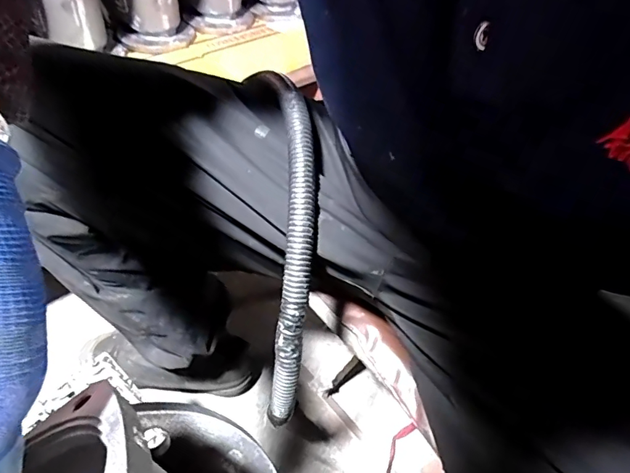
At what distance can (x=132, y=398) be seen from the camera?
39.7 centimetres

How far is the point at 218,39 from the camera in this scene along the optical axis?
1.156 m

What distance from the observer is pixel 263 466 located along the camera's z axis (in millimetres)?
276

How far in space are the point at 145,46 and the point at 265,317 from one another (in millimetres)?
750

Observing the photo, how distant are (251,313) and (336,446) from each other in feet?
0.753

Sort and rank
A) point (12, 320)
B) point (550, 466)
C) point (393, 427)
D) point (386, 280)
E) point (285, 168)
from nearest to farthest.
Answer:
1. point (12, 320)
2. point (550, 466)
3. point (386, 280)
4. point (285, 168)
5. point (393, 427)

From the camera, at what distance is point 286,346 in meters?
0.338

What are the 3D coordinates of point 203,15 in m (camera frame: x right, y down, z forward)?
(-0.283, -0.555, 1.193)

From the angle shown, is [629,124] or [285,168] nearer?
[629,124]

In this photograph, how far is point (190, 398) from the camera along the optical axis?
1.970ft

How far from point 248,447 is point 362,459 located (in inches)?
14.23

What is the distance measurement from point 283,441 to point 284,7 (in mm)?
1117

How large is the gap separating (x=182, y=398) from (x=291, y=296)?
0.355 m

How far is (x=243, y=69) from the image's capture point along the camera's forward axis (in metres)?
1.133

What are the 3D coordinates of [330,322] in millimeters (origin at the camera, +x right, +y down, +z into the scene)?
(15, 87, 455)

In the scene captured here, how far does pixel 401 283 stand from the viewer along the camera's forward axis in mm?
323

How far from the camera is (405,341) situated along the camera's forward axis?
14.29 inches

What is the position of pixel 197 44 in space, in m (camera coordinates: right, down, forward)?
(-0.282, -0.454, 1.119)

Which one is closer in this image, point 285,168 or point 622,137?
point 622,137

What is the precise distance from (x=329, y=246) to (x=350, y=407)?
36.8 cm

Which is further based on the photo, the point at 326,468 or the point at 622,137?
the point at 326,468

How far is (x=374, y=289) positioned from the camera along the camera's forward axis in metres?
0.347

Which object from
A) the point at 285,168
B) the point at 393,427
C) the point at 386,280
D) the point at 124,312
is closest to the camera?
the point at 386,280
